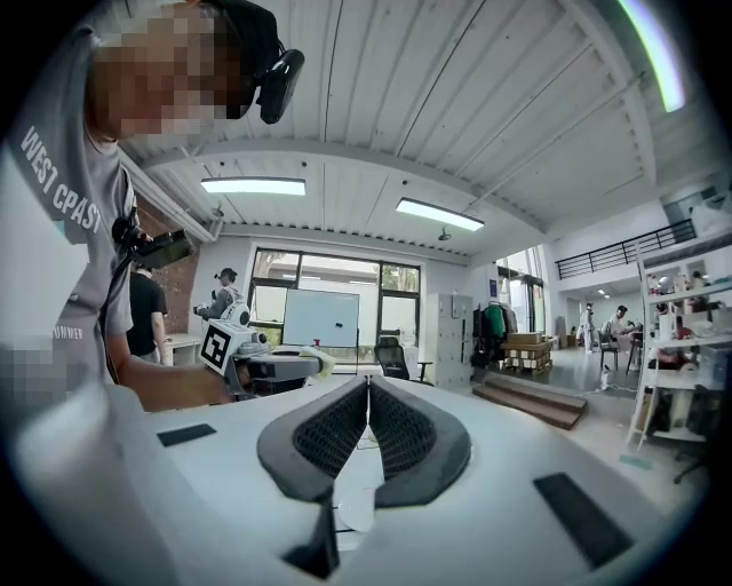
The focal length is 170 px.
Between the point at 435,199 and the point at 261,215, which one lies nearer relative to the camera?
the point at 435,199

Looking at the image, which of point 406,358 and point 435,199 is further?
point 406,358

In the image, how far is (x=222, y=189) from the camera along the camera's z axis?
1.389 metres

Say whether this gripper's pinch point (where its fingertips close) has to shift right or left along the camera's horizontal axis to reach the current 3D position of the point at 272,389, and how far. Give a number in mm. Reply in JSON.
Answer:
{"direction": "left", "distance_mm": 145}

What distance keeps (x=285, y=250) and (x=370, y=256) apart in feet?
5.744

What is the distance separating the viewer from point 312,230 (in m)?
3.100

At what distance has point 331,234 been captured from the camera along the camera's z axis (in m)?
3.172

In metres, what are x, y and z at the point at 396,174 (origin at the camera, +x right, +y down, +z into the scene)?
(0.297, -1.185, 1.532)

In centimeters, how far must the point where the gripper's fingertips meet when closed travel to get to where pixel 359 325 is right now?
341.2

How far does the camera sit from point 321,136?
1.265 m

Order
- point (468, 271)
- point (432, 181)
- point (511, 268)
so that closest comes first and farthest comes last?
point (432, 181), point (468, 271), point (511, 268)

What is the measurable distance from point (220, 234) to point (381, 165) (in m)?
3.256

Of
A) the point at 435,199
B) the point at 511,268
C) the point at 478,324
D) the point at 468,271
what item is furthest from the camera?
the point at 511,268

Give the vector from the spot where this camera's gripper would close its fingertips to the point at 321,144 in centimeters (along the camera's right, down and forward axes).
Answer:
(-41.3, -144.5, 120.8)

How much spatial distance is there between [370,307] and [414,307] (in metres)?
1.022

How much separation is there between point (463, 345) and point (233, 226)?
502.9 centimetres

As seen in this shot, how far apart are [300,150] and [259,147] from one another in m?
0.421

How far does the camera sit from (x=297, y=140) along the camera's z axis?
50.14 inches

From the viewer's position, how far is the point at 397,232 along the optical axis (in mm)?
3087

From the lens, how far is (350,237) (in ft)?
10.659

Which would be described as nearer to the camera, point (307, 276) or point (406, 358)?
point (406, 358)

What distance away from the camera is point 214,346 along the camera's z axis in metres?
0.201

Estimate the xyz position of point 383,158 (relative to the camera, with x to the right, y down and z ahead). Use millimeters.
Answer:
(165, -1300, 1433)

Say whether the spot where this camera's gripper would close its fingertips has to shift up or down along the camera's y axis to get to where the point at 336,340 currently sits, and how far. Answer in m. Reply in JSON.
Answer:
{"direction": "down", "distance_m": 0.719}

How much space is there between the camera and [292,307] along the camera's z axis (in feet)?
8.593

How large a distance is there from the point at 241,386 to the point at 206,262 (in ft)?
12.897

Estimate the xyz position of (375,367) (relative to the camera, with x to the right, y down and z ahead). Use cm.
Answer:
(17.1, 141.7, 310.6)
